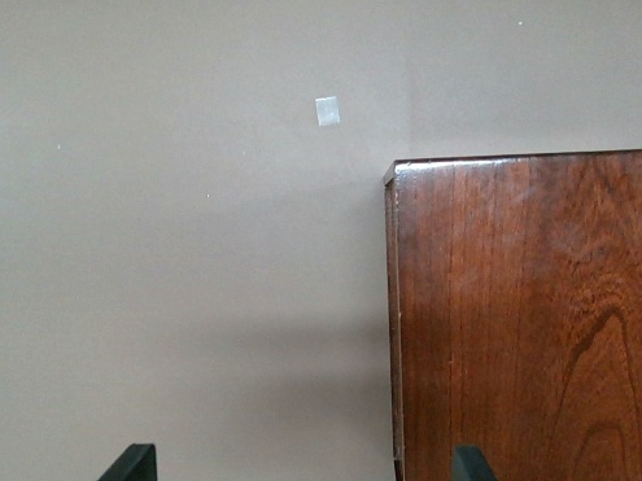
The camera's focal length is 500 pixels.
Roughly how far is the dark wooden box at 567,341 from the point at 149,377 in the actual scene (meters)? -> 0.474 m
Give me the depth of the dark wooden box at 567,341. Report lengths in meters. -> It's roughly 0.362 m from the lens.
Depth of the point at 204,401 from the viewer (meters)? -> Looks like 0.608 m.
